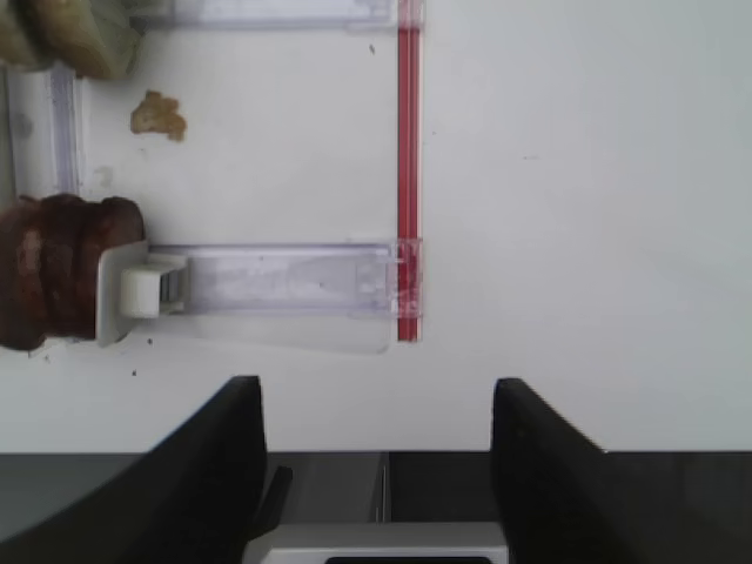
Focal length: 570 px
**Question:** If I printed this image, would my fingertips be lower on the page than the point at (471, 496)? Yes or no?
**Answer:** No

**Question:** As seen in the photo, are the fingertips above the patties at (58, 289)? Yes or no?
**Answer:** No

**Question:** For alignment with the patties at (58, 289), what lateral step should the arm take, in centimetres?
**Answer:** 12.5 centimetres to the left

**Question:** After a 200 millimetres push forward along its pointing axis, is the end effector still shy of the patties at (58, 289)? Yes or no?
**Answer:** No

